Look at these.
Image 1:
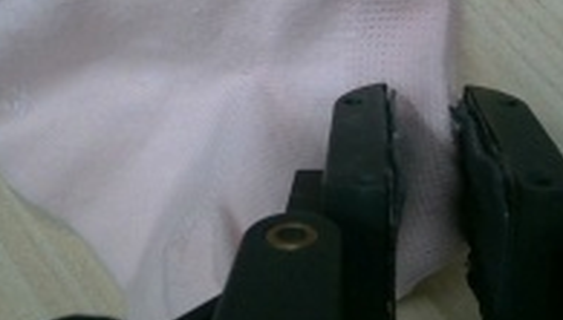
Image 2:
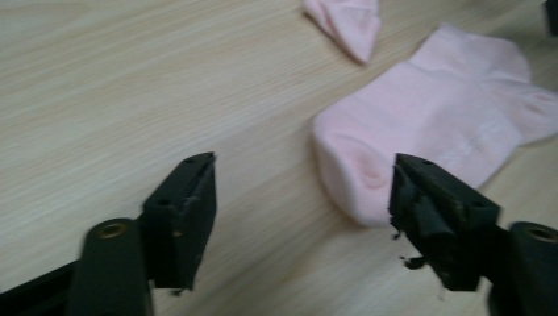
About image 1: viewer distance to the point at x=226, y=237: 93 mm.
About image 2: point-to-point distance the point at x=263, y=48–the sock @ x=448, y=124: 113 mm.
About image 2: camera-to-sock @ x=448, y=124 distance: 160 mm.
